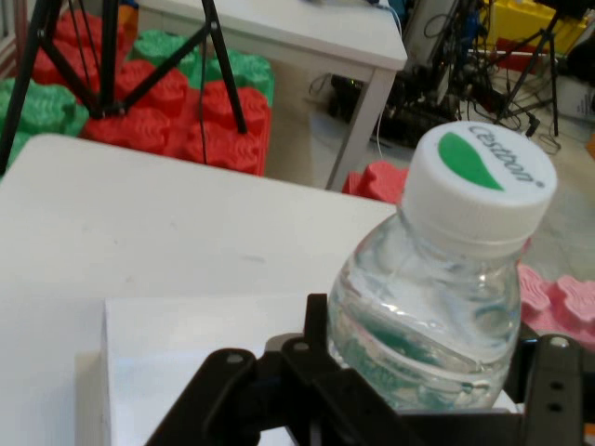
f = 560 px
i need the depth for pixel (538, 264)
Approximately 176.6 cm.

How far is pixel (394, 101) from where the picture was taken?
Approximately 197.0 cm.

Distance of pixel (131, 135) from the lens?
Approximately 86.8 cm.

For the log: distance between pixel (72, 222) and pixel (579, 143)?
Approximately 243.7 cm.

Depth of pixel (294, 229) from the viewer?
Approximately 70.9 cm.

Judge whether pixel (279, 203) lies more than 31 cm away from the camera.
Yes.

